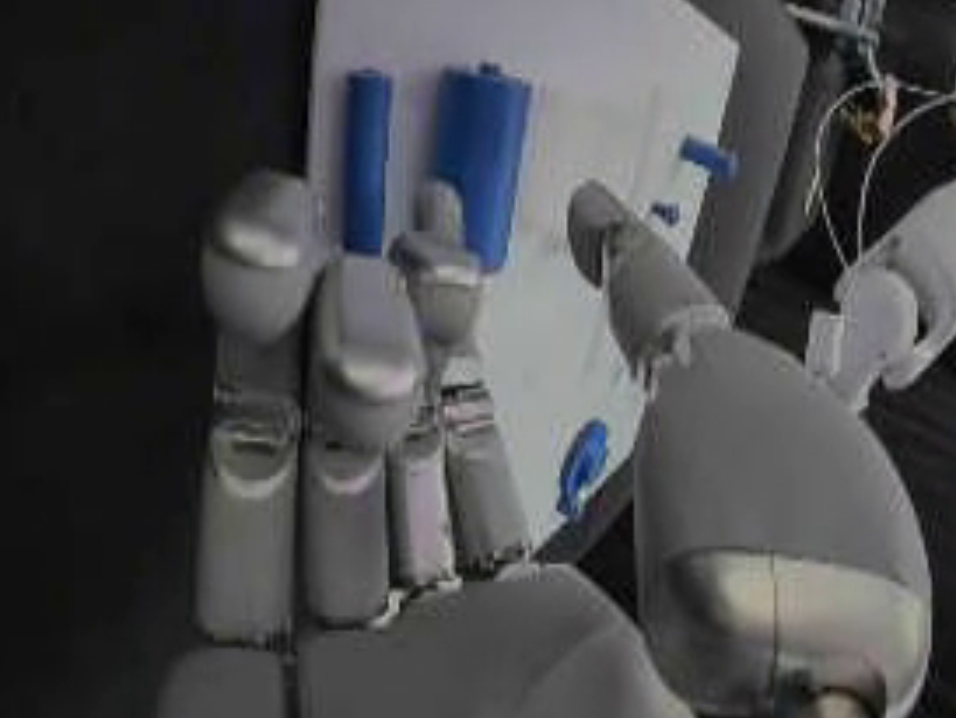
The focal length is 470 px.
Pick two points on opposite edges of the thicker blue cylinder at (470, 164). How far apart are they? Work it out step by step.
Actual size: about 3.4 cm
Edge pixels: (432, 159), (519, 172)
Size in the image = sqrt((519 - 432)^2 + (172 - 159)^2) = 88 px
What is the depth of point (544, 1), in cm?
19.4
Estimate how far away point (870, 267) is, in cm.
40.7
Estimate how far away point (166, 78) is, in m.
0.100
